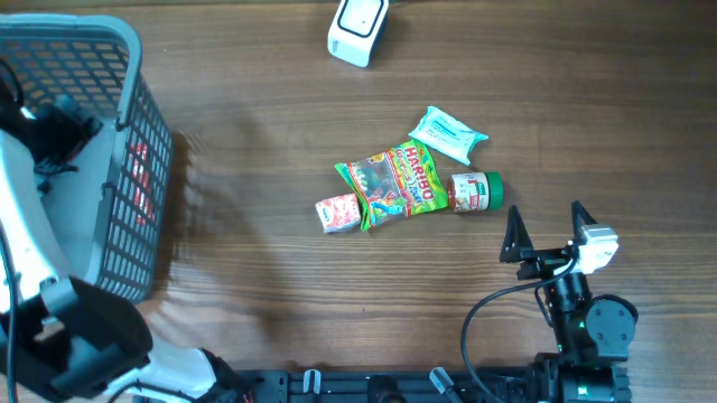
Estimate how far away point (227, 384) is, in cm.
71.4
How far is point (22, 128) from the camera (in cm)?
52.8
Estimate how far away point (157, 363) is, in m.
0.54
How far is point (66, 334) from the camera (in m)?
0.46
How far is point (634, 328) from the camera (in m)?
0.58
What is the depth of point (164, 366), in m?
0.56
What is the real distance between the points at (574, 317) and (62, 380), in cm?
55.2
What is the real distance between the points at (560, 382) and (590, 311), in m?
0.11
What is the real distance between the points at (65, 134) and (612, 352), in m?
0.72
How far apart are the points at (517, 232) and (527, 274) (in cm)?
6.0
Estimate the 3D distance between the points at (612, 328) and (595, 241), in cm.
16.0
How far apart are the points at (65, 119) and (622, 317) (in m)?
0.73
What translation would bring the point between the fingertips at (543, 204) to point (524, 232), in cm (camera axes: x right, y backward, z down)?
-4.3, 4.8, 3.8
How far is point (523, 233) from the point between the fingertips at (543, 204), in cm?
7.7
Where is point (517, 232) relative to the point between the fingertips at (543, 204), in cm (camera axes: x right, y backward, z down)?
-5.3, 4.6, 3.8
